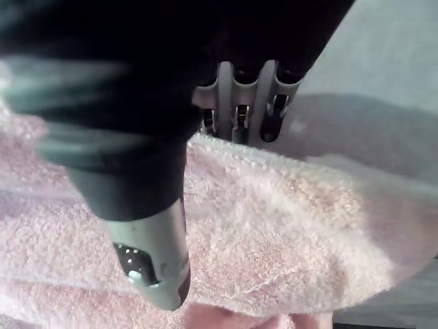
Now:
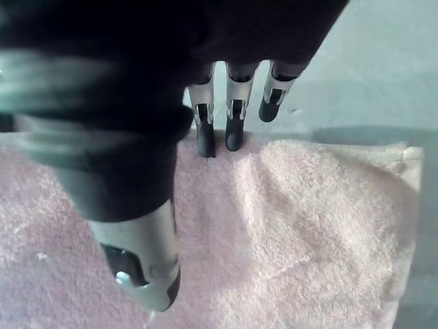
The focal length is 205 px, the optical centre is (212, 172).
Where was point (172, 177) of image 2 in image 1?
on the gripper
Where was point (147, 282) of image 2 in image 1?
on the gripper
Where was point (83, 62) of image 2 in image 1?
on the gripper
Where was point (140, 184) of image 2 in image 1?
on the gripper
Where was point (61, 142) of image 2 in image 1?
on the gripper
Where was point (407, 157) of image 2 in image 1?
out of view
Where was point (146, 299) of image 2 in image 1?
on the gripper
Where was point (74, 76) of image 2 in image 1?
on the gripper
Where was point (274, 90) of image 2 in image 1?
on the gripper
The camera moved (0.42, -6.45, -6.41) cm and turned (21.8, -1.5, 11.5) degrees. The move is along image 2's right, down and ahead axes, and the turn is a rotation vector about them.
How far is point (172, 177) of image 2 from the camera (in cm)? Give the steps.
Match in image 1: it moves with the camera, so can't triangulate
Estimated depth ≈ 6.7 cm
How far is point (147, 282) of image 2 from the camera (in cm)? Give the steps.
Match in image 1: it moves with the camera, so can't triangulate
Estimated depth ≈ 7.5 cm
